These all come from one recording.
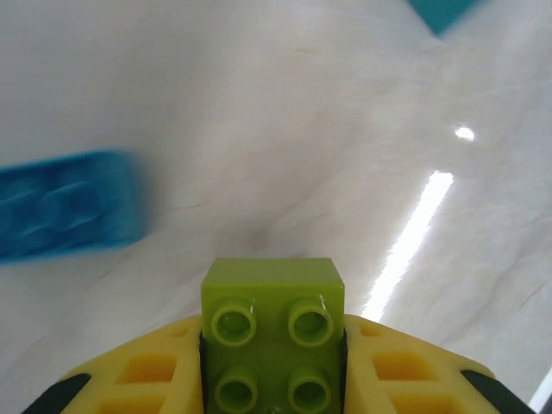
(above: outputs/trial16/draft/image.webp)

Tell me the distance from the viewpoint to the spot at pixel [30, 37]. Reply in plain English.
It's 12.0 cm away.
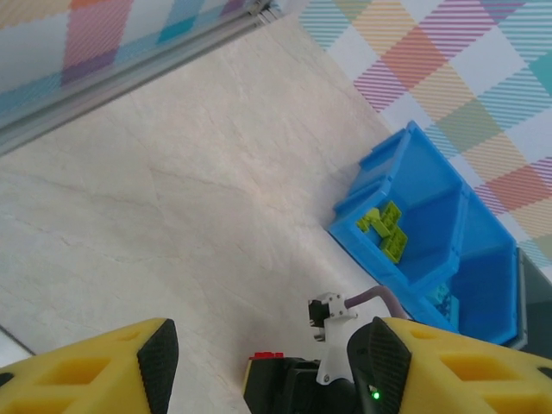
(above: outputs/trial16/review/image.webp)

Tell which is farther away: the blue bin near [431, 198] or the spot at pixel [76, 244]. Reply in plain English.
The blue bin near [431, 198] is farther.
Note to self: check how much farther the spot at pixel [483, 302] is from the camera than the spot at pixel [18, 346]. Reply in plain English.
By about 28.6 cm.
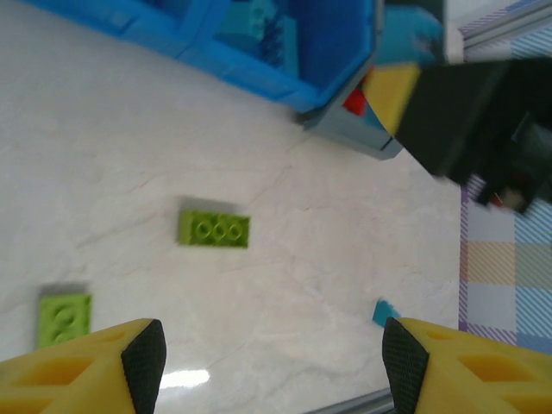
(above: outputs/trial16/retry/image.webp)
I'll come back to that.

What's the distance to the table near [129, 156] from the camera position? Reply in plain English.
Estimated at 27.8 cm.
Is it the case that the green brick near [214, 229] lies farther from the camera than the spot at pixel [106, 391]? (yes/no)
yes
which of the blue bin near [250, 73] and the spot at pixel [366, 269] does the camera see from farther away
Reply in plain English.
That's the spot at pixel [366, 269].
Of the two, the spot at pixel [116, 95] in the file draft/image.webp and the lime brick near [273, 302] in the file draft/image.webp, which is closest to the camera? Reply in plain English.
The lime brick near [273, 302] in the file draft/image.webp, by the look of it.
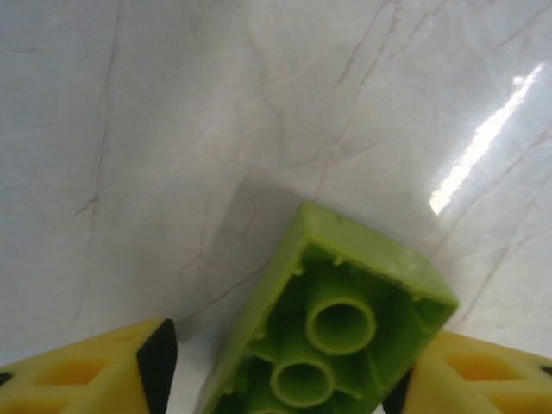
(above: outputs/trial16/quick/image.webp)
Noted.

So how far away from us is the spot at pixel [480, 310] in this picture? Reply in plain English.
Roughly 8.7 cm from the viewpoint.
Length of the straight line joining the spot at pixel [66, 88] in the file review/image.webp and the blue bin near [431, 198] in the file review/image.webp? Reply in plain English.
Best guess: 59.4 cm.
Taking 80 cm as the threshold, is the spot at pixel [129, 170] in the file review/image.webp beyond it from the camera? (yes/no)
no
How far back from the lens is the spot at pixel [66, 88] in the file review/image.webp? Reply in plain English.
It's 40.5 cm away.
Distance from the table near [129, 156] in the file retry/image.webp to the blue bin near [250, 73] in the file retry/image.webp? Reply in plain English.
Around 12.6 cm, point to point.
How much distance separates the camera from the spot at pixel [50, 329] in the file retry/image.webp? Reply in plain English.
Somewhere near 22.8 cm.
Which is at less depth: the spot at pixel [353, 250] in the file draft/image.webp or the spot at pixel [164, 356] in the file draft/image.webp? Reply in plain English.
The spot at pixel [164, 356] in the file draft/image.webp is closer.
